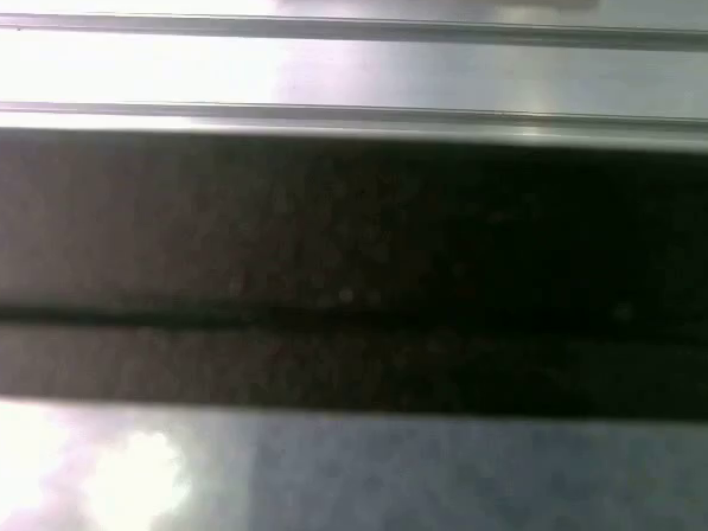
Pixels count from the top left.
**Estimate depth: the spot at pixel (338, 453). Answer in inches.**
6 in.

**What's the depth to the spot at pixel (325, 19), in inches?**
8 in.

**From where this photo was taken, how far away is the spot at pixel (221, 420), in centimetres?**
16 cm.

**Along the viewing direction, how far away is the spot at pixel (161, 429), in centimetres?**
16 cm.

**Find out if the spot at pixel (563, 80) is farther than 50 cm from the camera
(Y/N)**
N.

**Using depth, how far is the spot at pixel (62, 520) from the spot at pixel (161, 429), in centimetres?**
5 cm.

